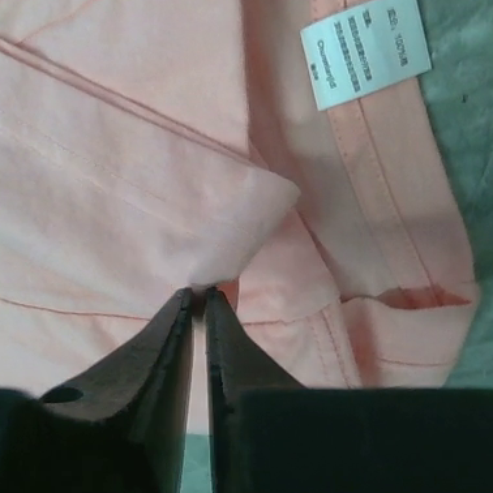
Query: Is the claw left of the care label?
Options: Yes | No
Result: Yes
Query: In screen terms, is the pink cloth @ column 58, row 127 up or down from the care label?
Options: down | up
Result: down
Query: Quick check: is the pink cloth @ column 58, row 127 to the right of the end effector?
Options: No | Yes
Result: No
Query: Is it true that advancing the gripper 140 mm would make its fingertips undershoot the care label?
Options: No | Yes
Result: No
